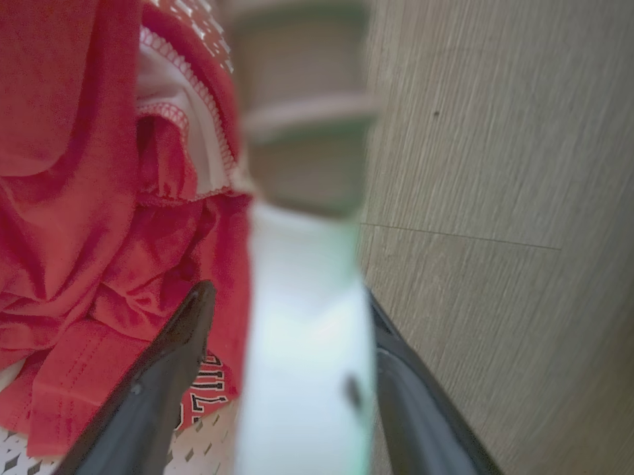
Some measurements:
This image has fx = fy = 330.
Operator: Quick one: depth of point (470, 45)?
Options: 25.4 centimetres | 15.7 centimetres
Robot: 15.7 centimetres
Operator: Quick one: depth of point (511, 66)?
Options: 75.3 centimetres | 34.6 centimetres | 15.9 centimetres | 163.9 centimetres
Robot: 15.9 centimetres
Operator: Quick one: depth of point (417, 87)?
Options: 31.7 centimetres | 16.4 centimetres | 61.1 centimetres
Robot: 16.4 centimetres
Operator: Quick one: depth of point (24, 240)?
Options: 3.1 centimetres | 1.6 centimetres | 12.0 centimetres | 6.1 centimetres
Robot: 12.0 centimetres
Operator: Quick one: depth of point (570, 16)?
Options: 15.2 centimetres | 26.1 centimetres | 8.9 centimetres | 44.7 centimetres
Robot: 15.2 centimetres
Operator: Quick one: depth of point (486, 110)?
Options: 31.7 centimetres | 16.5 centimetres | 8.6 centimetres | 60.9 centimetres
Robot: 16.5 centimetres
